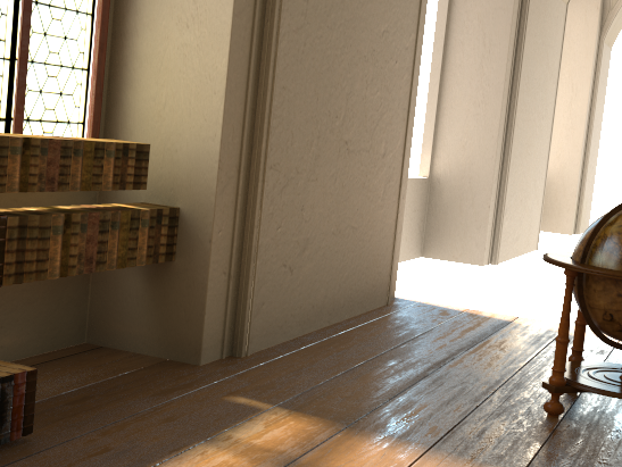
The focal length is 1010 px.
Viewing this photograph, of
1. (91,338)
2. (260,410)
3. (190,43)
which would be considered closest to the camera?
(260,410)

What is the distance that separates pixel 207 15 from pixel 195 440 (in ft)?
9.34

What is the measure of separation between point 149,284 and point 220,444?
1977mm

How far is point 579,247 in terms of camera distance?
6.38m

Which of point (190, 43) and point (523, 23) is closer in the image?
point (190, 43)

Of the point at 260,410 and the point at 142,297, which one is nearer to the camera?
the point at 260,410

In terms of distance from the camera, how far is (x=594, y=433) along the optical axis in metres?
5.99

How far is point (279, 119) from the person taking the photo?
715 cm

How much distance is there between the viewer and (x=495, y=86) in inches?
542

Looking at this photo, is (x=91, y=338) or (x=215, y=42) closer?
(x=215, y=42)

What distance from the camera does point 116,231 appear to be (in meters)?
6.11

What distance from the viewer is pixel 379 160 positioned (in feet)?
30.1

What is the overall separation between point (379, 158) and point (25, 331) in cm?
383

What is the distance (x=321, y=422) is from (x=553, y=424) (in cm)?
148

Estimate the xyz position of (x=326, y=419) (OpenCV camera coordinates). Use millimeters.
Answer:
(93, 1065, 5765)

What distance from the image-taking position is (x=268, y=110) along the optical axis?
698cm

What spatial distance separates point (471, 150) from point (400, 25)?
4.98 meters

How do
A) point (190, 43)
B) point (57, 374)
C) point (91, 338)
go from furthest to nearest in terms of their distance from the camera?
point (91, 338)
point (190, 43)
point (57, 374)

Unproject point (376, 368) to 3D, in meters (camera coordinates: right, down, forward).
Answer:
(0.47, 0.96, 7.15)

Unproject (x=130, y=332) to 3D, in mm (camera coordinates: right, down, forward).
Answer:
(-1227, 674, 6963)

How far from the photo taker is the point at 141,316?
6.92m

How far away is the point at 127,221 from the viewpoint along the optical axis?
6.21m

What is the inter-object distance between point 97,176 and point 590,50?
1690 cm
